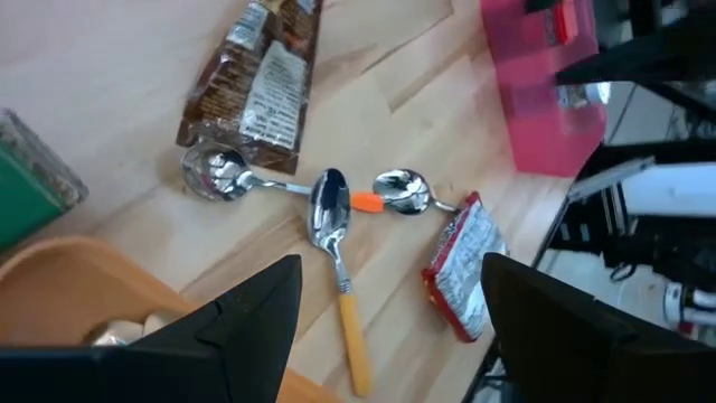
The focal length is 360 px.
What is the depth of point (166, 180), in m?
0.202
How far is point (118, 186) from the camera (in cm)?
18.7
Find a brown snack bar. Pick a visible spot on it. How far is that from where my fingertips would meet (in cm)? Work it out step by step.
Where the fingertips would meet: pixel (394, 268), depth ~ 11.0 cm
Brown snack bar: pixel (247, 104), depth ~ 22.7 cm
Ahead = object depth - fingertip depth = 22.7 - 11.0 = 11.7 cm
Right of the fingertips ~ -8.2 cm
Down from the fingertips ~ -8.2 cm
Distance = sqrt(ahead**2 + right**2 + down**2) = sqrt(11.7**2 + (-8.2)**2 + (-8.2)**2) = 16.5 cm
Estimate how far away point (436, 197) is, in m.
0.373
